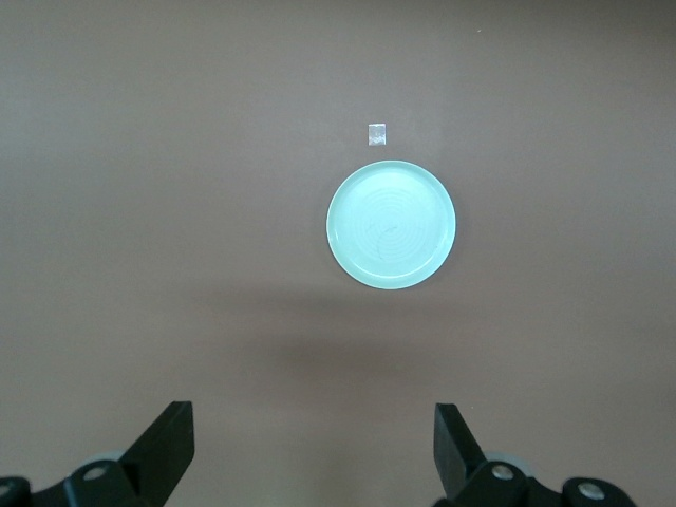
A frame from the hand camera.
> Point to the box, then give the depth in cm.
I don't see the box anywhere in the frame.
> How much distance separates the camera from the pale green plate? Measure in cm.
60.1cm
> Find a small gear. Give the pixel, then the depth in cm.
I can't spot any small gear.
